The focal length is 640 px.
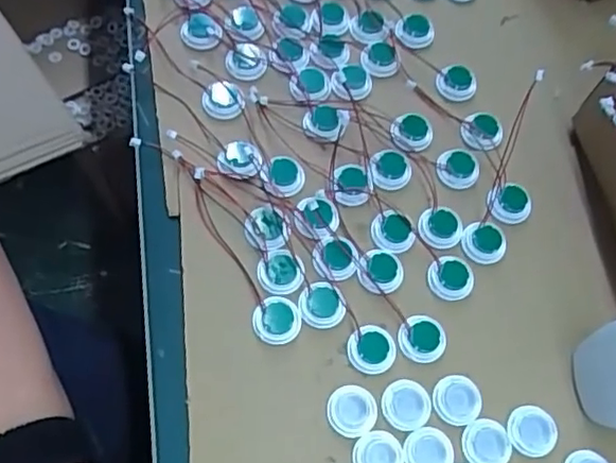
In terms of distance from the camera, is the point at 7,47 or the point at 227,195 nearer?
the point at 227,195

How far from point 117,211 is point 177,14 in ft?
2.213

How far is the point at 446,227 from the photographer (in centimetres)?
33.2

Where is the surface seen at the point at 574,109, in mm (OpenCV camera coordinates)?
(150, -68, 369)

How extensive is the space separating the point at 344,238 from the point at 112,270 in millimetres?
806

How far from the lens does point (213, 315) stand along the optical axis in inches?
12.09

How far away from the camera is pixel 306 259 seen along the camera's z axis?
1.042 ft

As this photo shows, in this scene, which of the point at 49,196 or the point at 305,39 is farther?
the point at 49,196

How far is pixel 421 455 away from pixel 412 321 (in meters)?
0.062

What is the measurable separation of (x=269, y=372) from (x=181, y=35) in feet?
0.642

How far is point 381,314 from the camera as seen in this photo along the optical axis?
316 mm

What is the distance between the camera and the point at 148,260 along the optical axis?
12.61 inches

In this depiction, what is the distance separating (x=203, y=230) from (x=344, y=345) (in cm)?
9.0

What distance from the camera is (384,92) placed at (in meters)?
0.366

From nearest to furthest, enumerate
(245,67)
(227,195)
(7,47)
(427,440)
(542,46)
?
(427,440)
(227,195)
(245,67)
(542,46)
(7,47)

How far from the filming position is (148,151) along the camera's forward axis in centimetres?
33.5

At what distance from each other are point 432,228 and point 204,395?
14.1 centimetres

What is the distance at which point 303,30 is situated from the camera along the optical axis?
1.230ft

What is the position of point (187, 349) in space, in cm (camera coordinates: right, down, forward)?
(-5.7, 5.6, 30.1)

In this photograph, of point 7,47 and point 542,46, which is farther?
point 7,47

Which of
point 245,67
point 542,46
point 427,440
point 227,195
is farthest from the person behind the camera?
point 542,46

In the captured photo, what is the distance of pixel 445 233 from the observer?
333mm

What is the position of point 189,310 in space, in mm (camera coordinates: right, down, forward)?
(-57, 38, 308)
